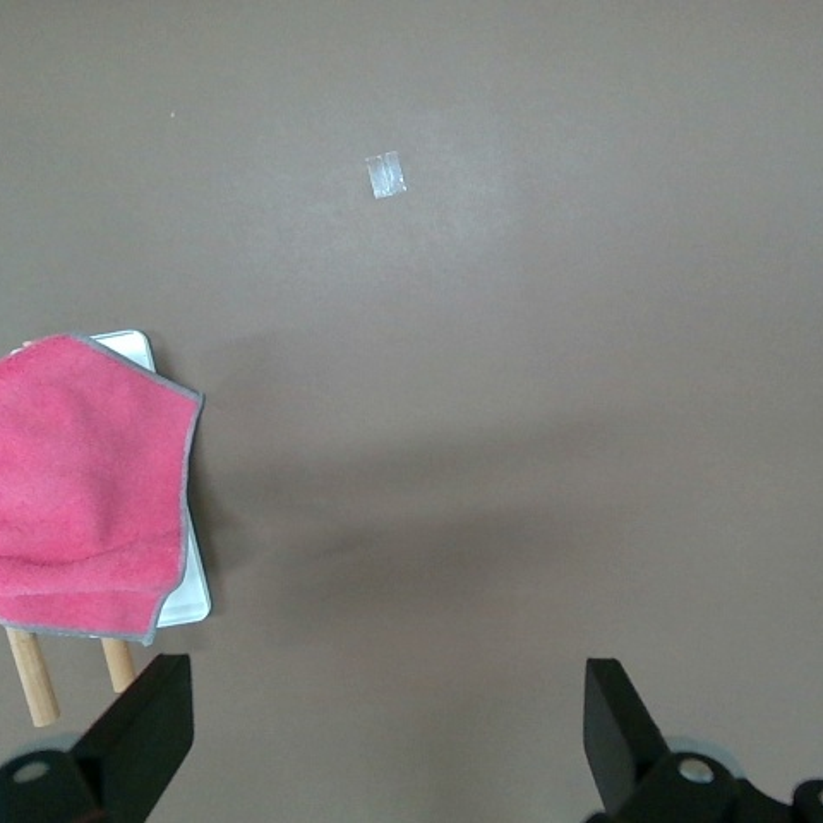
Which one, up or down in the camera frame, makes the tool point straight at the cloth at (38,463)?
up

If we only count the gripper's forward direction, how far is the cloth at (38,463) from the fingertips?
roughly 23.5 cm

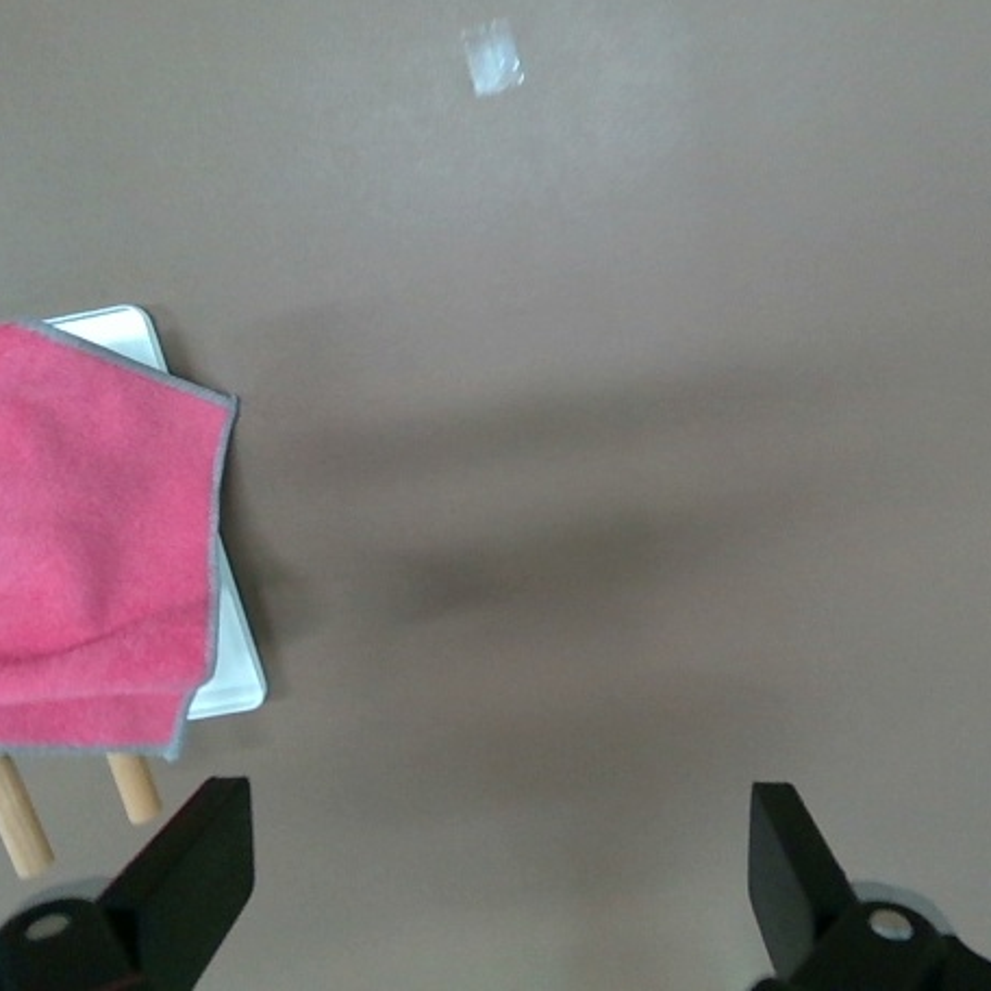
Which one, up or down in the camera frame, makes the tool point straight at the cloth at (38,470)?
up

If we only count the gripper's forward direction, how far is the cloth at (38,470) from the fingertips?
roughly 19.7 cm

